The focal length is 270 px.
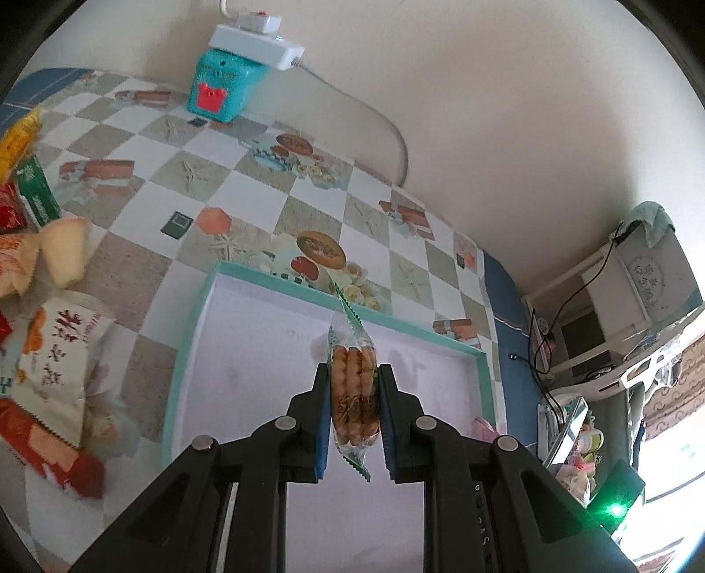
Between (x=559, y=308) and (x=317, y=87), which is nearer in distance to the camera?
(x=317, y=87)

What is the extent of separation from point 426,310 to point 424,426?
23.9cm

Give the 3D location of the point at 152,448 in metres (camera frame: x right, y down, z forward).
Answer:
(-0.117, 0.085, 0.109)

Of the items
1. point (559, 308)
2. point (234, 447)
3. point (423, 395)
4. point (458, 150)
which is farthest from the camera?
point (559, 308)

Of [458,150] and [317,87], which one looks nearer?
[317,87]

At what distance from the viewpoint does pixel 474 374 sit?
0.944 ft

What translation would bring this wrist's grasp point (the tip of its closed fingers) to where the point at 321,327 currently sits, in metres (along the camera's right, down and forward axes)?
(-0.023, -0.015, 0.081)

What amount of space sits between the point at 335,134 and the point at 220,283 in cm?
29.5

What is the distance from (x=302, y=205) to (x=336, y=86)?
18.9 centimetres

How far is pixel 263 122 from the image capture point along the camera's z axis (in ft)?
0.981

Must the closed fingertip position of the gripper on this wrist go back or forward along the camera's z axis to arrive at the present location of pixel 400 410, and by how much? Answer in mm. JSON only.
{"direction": "back", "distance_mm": 44}

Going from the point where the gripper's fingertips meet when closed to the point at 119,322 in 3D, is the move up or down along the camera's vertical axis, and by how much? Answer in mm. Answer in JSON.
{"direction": "up", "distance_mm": 22}

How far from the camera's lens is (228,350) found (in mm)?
163

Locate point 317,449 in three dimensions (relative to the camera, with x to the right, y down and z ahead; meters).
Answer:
(-0.010, 0.042, 0.069)

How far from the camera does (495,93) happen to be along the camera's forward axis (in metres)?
0.251

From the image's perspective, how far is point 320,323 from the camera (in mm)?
211

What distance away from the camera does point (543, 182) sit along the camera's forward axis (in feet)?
1.165

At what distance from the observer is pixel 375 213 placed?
33.8cm

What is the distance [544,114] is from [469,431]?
0.455 metres

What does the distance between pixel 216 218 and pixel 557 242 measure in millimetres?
629

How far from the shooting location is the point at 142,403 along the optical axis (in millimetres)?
118

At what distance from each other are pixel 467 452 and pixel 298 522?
13.9 cm

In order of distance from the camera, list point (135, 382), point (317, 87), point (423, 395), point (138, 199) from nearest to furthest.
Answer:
point (135, 382), point (138, 199), point (423, 395), point (317, 87)

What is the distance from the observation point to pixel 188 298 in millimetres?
163

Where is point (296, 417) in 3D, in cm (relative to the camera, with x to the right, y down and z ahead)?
(-1.8, 3.7, 8.2)

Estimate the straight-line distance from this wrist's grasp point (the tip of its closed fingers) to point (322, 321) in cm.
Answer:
8.7

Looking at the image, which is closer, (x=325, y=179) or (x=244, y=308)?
(x=244, y=308)
